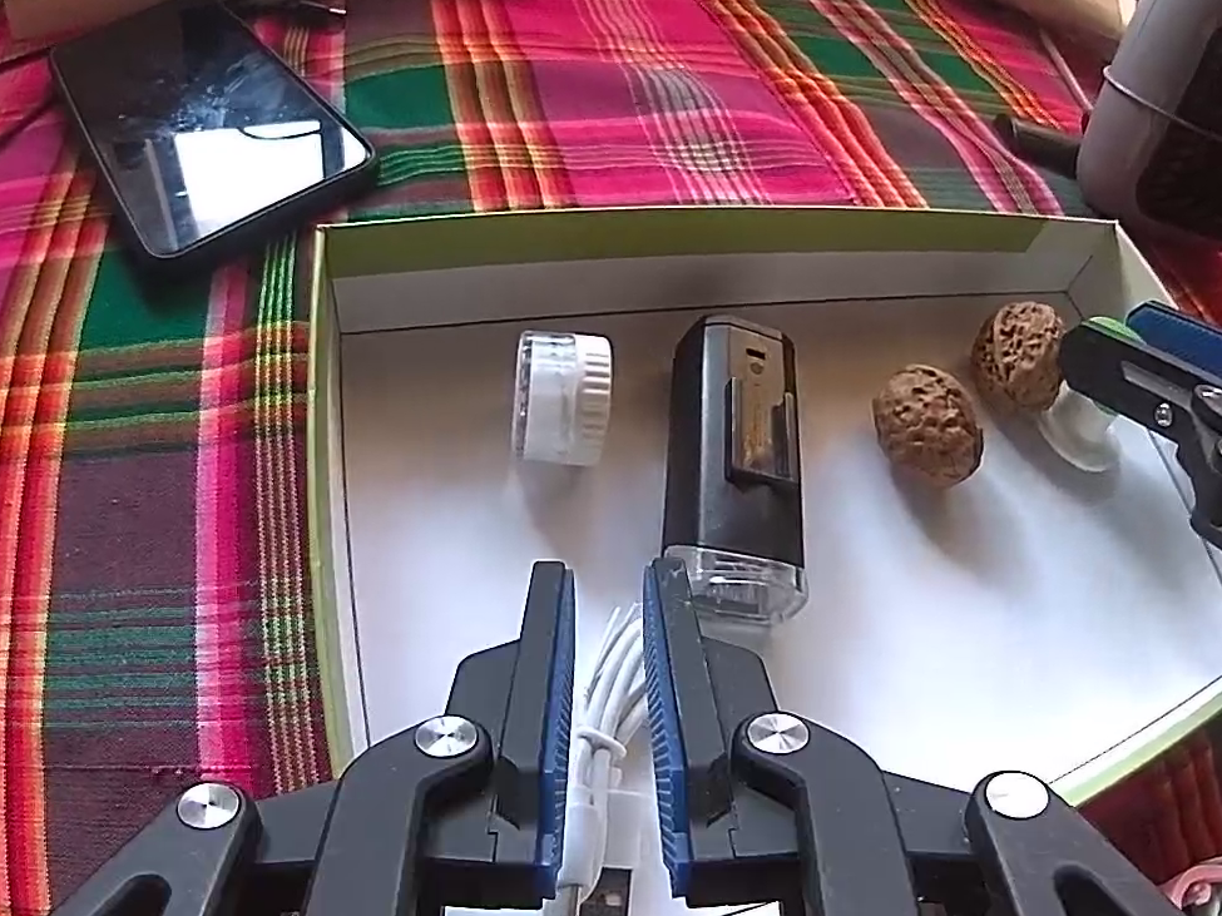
The real width of the white cap at (559,370) is roughly 1.9 centimetres.
